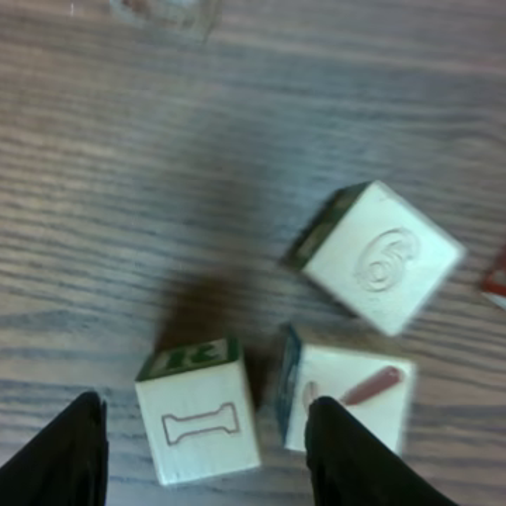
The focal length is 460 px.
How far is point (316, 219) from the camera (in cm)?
14.6
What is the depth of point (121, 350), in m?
0.151
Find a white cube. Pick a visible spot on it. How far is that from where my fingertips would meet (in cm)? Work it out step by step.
Where the fingertips would meet: at (217, 418), depth ≈ 9.5 cm
White cube: at (377, 253), depth ≈ 11.7 cm
Forward = object depth - fingertip depth = 11.7 - 9.5 = 2.2 cm
Right of the fingertips ≈ 4.1 cm
Down from the fingertips ≈ -3.4 cm
Distance = sqrt(forward^2 + right^2 + down^2) = sqrt(2.2^2 + 4.1^2 + (-3.4)^2) = 5.8 cm
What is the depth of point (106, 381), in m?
0.152
